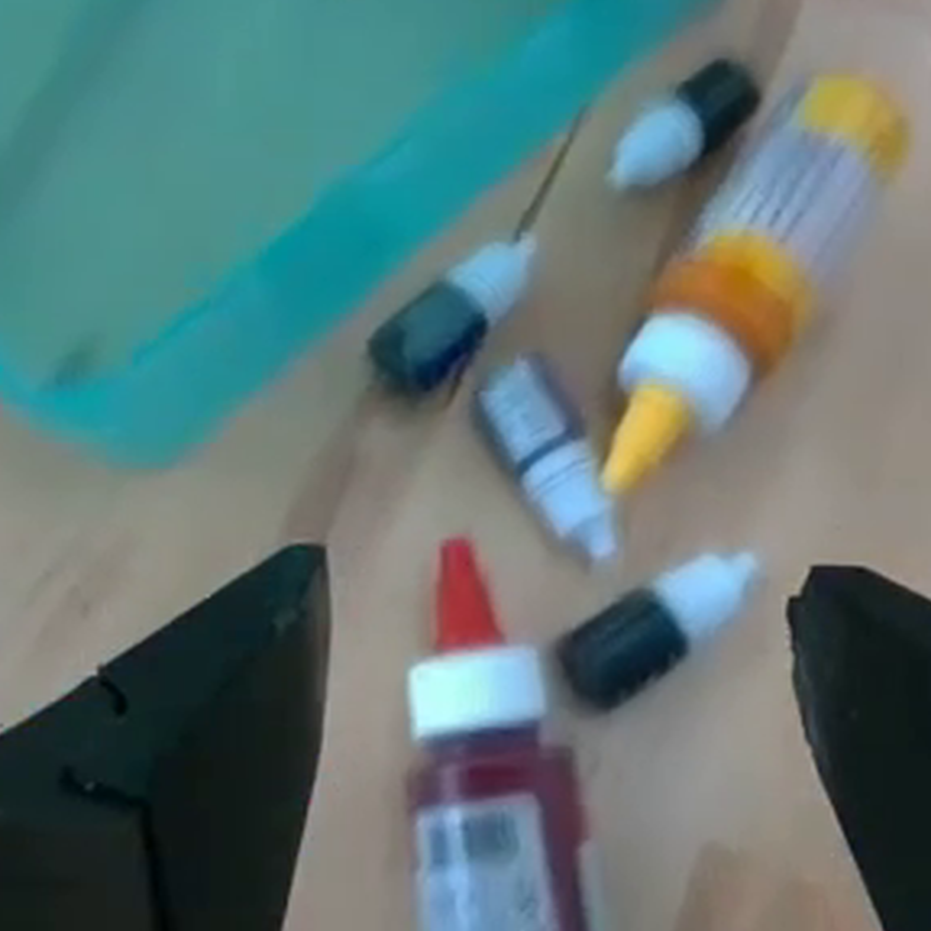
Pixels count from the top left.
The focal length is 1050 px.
If a finger tracing straight across the picture must touch the white cap at 686,357 before the large red food coloring bottle at 509,871, does it start from the right or left? Answer: right
Going sideways from the right border of the picture to the large red food coloring bottle at 509,871, would the path cross the larger yellow-and-orange bottle at 745,286's horizontal position? Answer: yes
Cutting away the image from the bottom up, is the white cap at 686,357 gone before the large red food coloring bottle at 509,871? Answer: no
If a scanner read this picture from top to bottom, which of the large red food coloring bottle at 509,871 or the white cap at 686,357 would get scanned last? Answer: the large red food coloring bottle
Would the larger yellow-and-orange bottle at 745,286 get closer to the centre if the camera's view shifted right? Answer: yes
